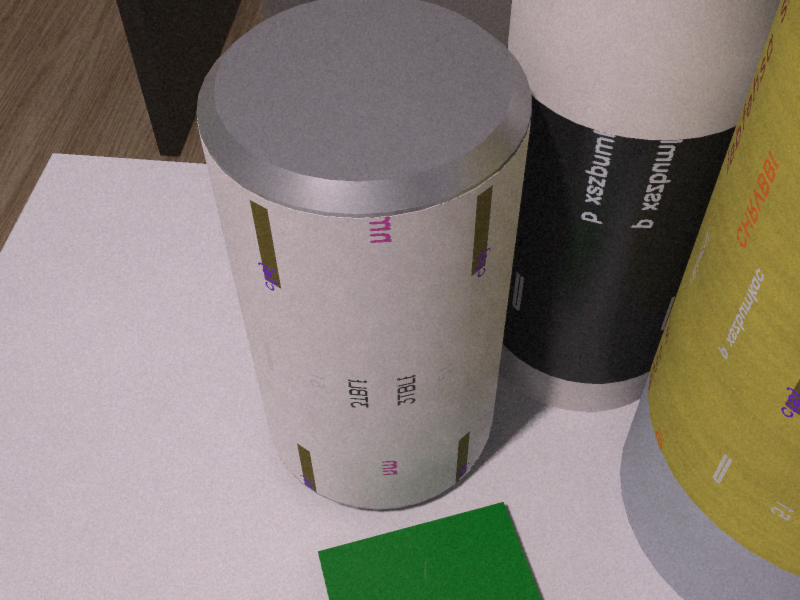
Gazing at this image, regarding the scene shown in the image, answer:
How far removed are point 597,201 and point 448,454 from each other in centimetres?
7.6

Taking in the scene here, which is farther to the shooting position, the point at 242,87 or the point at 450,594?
the point at 450,594

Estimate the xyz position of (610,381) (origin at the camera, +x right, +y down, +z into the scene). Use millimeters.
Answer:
(60, 23, 259)

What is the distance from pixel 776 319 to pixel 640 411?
0.082 metres

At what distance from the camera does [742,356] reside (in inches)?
6.75

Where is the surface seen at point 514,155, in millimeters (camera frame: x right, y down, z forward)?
(21, -27, 170)

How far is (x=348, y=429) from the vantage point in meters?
0.216

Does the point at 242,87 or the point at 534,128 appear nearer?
the point at 242,87

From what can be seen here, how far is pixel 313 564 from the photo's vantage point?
24.2 centimetres

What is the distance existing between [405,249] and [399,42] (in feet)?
0.151

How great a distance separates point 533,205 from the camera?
0.720 ft

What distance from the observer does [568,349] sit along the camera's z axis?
0.249 meters

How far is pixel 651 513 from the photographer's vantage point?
0.759ft

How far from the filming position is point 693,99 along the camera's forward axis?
0.181 metres

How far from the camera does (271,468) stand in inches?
10.24

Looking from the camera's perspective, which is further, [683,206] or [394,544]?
[394,544]

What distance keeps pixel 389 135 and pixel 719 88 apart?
68mm
